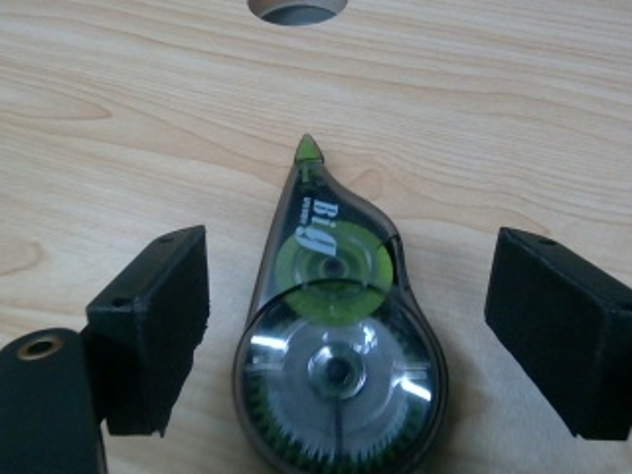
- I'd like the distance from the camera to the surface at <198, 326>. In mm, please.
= 99
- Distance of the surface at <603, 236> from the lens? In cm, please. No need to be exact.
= 13
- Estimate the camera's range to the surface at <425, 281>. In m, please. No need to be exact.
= 0.13
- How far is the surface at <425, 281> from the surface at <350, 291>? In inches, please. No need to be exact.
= 1
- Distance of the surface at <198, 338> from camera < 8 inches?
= Yes.
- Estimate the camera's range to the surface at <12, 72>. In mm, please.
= 182
